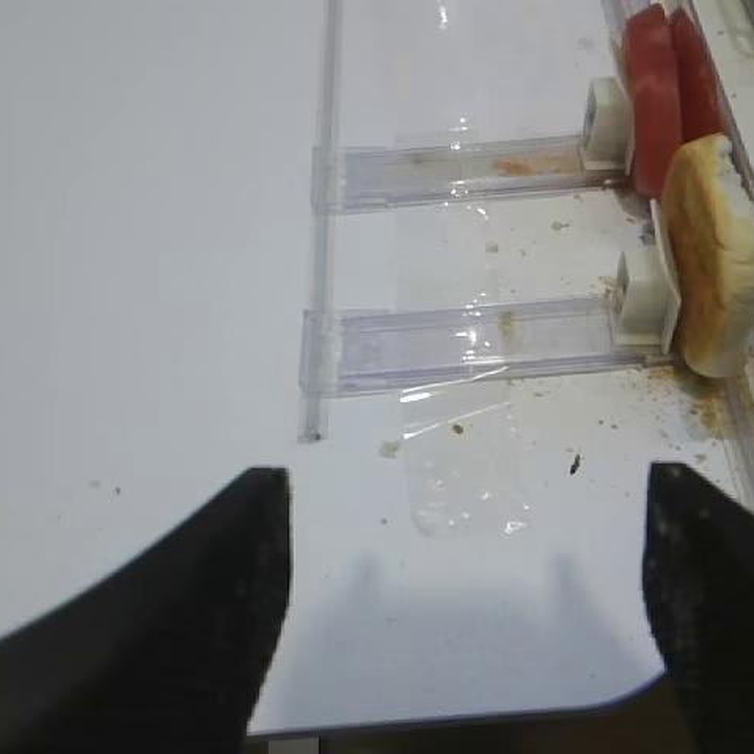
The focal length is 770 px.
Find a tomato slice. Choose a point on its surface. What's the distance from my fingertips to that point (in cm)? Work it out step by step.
Where the fingertips would meet: at (468, 517), depth ≈ 12.1 cm
Tomato slice: at (651, 62), depth ≈ 32.2 cm
Forward = object depth − fingertip depth = 32.2 − 12.1 = 20.1 cm
Right of the fingertips ≈ 7.8 cm
Down from the fingertips ≈ -14.4 cm
Distance = √(forward² + right² + down²) = √(20.1² + 7.8² + (-14.4)²) = 25.9 cm
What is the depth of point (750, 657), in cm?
8.2
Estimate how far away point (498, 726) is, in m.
0.249
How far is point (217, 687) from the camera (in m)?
0.089
